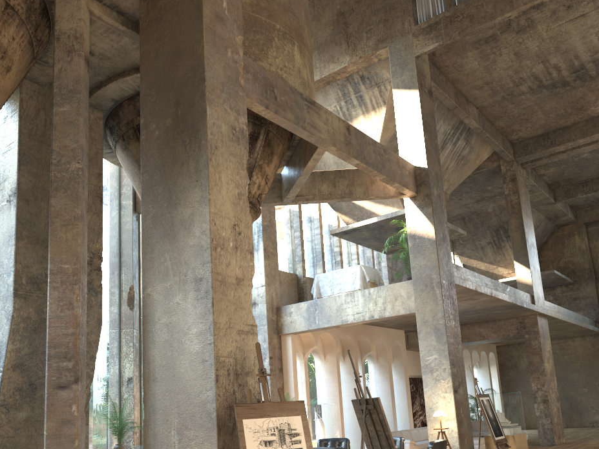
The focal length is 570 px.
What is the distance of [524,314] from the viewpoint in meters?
17.0

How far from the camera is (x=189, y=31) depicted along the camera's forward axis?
6433 mm

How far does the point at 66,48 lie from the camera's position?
22.0 feet

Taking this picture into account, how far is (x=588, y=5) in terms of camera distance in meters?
12.7

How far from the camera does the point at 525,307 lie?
15.6m

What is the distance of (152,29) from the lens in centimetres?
690

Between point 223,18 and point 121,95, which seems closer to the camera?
point 223,18

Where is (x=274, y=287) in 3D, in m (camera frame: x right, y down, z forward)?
(-0.63, 1.60, 14.43)

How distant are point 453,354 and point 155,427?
23.5 ft

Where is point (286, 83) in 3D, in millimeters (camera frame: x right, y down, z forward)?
(-200, -2119, 8994)

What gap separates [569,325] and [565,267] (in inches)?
223

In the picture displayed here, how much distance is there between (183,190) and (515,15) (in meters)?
9.82

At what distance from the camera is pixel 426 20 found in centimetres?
1293

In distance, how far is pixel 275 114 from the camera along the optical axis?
855 centimetres

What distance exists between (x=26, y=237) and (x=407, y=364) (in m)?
13.7

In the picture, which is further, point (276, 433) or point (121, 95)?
point (121, 95)

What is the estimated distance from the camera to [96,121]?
9236mm

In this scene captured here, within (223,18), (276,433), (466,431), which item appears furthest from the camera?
(466,431)

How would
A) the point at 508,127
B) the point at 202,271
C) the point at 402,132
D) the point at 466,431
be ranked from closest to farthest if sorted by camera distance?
the point at 202,271 < the point at 466,431 < the point at 402,132 < the point at 508,127

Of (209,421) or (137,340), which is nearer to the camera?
(209,421)

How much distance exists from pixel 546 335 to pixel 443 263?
782 cm

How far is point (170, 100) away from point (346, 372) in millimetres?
11539

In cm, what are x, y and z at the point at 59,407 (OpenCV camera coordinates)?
(-239, 181, 542)
